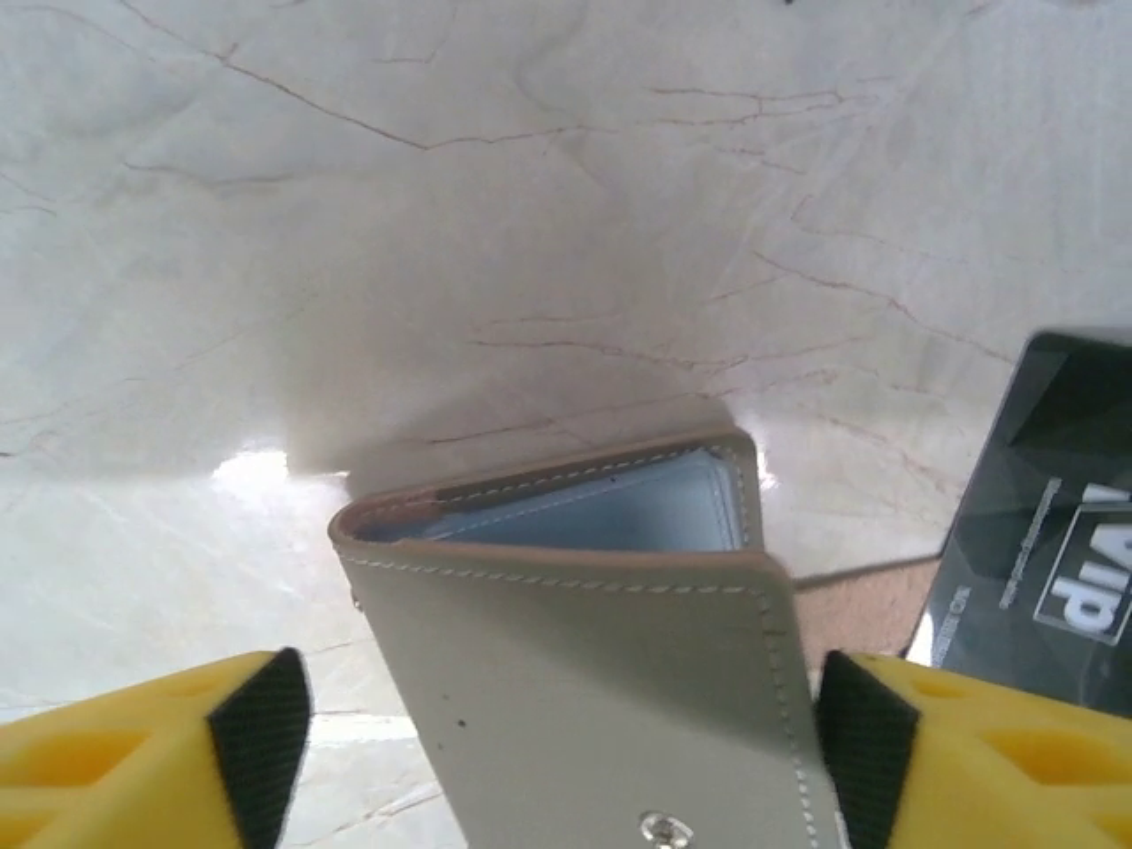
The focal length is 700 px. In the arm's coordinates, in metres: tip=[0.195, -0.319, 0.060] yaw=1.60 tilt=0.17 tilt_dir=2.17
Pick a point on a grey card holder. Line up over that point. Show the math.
Grey card holder: at (584, 623)
Where the gripper would land: (559, 678)
Error right in the picture: about 0.003 m
Error up in the picture: about 0.011 m
Picture right, in the arm's axes = (cos(yaw), sin(yaw)) = (cos(1.60), sin(1.60)) = (-0.029, 1.000)
Picture up, in the arm's axes = (-sin(yaw), cos(yaw)) = (-1.000, -0.029)
Move = error right * picture right + error up * picture up = 0.003 * (-0.029, 1.000) + 0.011 * (-1.000, -0.029) = (-0.011, 0.003) m
Goal = tip + move = (0.195, -0.319) + (-0.011, 0.003) = (0.184, -0.316) m
Distance to move = sqrt((-0.011)^2 + 0.003^2) = 0.011 m
Lined up before moving (within 0.02 m)? 0.011 < 0.02, so yes
